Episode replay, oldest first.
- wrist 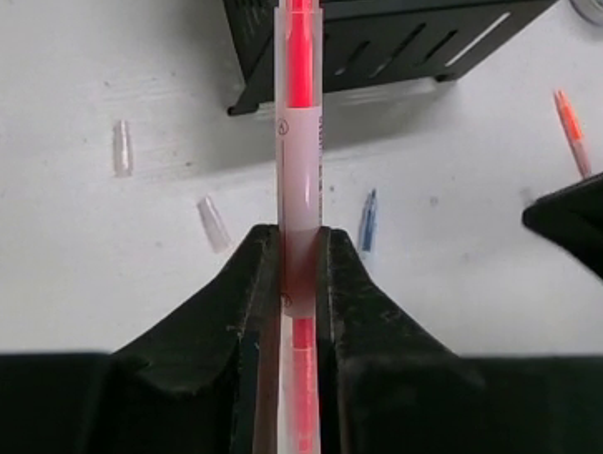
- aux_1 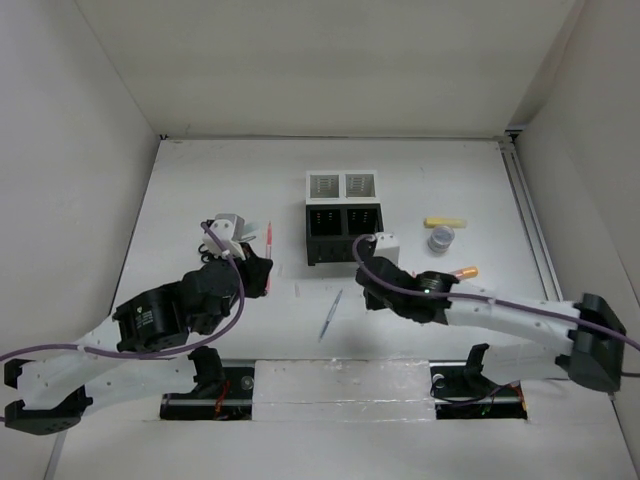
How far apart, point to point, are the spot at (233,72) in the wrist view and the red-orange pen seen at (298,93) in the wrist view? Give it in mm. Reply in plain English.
324 millimeters
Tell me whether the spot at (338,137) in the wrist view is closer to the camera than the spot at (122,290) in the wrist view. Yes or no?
No
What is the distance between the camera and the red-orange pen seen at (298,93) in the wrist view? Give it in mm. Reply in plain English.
134 millimeters from the camera.
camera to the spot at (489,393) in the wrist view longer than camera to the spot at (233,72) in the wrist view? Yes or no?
No
